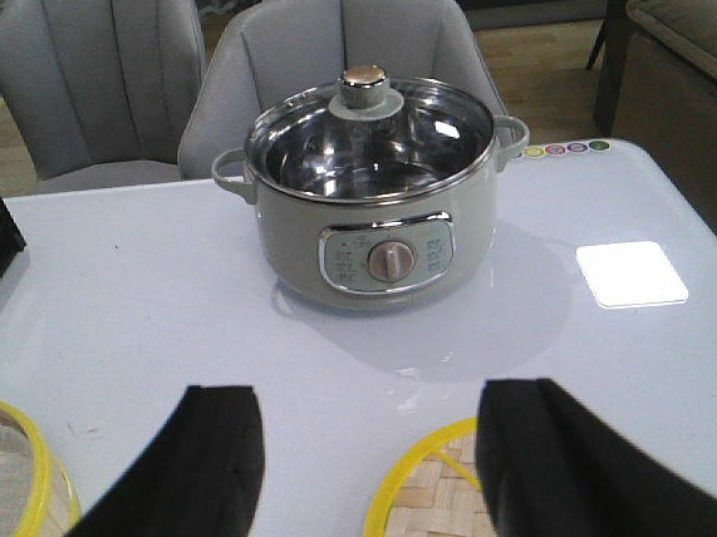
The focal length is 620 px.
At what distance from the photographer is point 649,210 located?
700mm

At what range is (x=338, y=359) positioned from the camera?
0.564 meters

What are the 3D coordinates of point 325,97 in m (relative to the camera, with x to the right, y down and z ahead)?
(-0.034, -0.176, 0.632)

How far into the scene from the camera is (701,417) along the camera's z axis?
1.611 ft

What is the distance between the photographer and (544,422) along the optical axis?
9.6cm

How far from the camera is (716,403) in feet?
1.640

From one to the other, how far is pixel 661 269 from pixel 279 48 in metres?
0.599

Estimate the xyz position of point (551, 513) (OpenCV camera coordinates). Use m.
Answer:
(0.024, 0.030, 0.078)

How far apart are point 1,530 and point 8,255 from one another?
380 mm

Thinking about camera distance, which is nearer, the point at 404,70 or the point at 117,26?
the point at 404,70

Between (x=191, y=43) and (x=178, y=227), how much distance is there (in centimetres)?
65.6

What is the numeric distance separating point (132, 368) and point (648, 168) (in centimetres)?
63.2

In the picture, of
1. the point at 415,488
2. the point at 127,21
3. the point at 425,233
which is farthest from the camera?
the point at 127,21

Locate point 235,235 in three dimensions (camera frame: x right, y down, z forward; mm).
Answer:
(-145, -39, 724)

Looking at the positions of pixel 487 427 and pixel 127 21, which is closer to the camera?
pixel 487 427

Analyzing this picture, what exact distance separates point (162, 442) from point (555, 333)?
52.4 cm

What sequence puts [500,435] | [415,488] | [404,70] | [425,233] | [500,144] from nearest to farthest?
1. [500,435]
2. [415,488]
3. [425,233]
4. [500,144]
5. [404,70]

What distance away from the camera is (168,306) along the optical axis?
637mm

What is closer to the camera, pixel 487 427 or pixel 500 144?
pixel 487 427

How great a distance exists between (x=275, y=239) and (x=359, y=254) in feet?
0.296

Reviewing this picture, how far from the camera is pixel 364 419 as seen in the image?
1.678 ft

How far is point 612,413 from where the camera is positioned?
1.637ft

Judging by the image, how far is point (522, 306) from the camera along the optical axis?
599 millimetres
